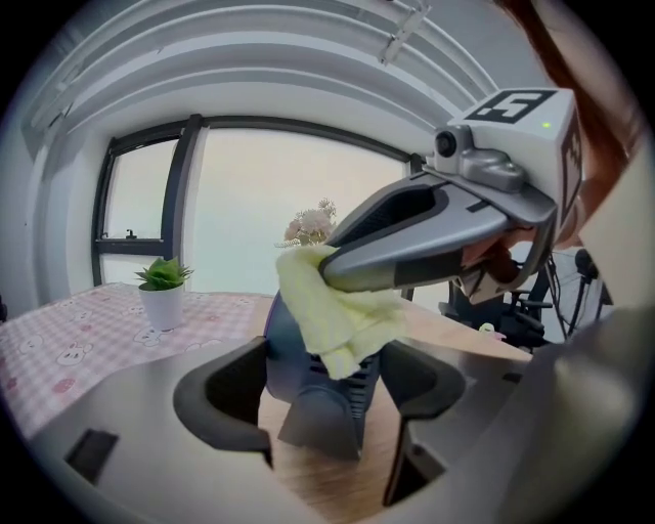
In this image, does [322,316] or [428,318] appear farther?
[428,318]

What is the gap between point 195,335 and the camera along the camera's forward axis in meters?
0.26

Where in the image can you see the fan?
(317,410)

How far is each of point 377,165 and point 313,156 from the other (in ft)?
1.65

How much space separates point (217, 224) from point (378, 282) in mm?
1059

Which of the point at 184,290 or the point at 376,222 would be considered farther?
the point at 184,290

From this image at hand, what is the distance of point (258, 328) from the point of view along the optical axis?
0.34m

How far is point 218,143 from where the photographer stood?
0.76 m

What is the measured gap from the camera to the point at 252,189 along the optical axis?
2.846 feet

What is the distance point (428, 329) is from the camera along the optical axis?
37.8cm

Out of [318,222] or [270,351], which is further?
[318,222]

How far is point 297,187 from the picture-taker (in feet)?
3.08

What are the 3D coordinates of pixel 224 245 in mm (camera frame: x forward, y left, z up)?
(861, 640, 104)

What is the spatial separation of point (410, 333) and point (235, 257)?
38.45 inches

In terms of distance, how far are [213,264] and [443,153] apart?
3.684 feet

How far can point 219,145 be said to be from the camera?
0.76 meters

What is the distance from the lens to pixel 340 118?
2.593 ft

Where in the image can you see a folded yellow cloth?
(342, 306)

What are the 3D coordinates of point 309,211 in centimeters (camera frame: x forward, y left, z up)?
(36.8, 4.3, 12.4)
